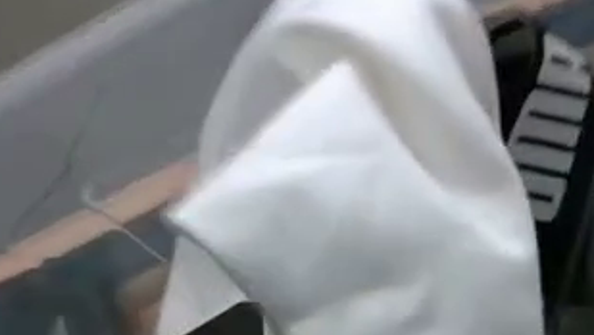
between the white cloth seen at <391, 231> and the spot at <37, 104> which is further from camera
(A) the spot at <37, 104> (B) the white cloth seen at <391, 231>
(A)
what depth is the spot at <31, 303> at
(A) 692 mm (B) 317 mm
(B)
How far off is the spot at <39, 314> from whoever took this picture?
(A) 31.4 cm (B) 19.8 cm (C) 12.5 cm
(A)
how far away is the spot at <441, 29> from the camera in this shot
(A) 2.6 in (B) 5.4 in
(B)
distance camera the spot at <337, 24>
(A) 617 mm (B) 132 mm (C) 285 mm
(B)
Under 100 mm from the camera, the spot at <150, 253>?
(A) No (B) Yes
(A)
